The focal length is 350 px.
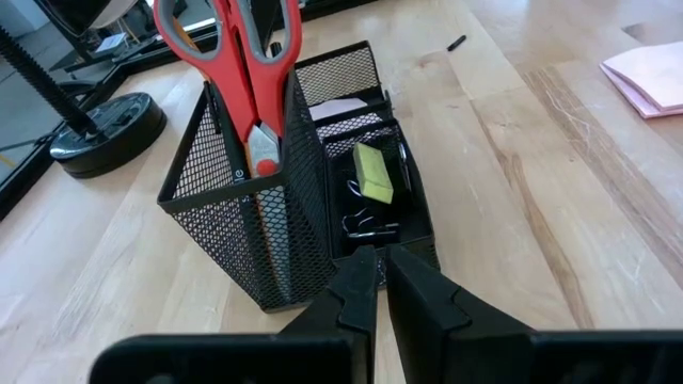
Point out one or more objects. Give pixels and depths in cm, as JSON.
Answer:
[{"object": "yellow-green eraser", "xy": [371, 174], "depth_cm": 21.1}]

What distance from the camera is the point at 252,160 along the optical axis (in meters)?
0.181

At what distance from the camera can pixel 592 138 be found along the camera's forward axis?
0.222 m

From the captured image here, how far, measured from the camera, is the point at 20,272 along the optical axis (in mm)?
296

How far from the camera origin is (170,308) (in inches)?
8.82

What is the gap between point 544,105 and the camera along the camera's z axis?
10.04 inches

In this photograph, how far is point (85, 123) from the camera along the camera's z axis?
0.395 m

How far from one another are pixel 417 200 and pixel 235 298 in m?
0.128

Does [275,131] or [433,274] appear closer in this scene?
[433,274]

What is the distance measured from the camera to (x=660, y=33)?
273 mm

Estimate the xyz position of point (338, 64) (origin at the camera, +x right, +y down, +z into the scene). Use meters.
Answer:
(-0.005, -0.114, 0.299)

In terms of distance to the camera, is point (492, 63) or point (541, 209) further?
point (492, 63)

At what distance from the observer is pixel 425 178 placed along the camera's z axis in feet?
0.783

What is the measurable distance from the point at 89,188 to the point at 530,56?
0.452 metres

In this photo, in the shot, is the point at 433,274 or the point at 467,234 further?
the point at 467,234

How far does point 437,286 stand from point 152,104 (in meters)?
0.424

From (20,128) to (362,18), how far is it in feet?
12.671

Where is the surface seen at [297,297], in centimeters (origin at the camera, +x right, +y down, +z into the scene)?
(-2.6, 5.6, 19.1)
